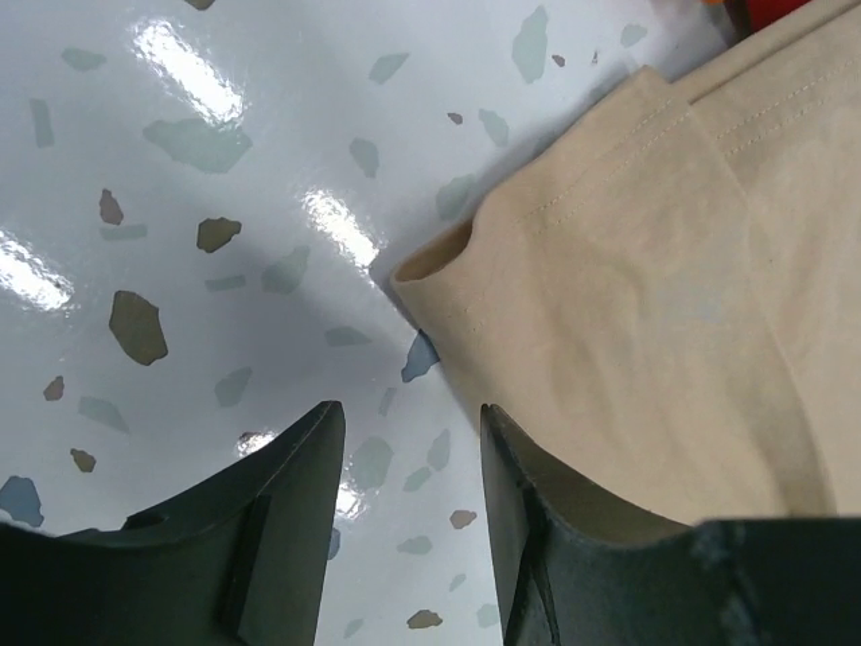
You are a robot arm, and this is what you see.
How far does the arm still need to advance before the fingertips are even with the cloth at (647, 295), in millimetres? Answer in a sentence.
The forward offset of the cloth at (647, 295) from the gripper's fingertips along the tool axis is 62 millimetres.
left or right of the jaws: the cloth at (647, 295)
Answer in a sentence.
The side of the gripper that the cloth at (647, 295) is on is the right.
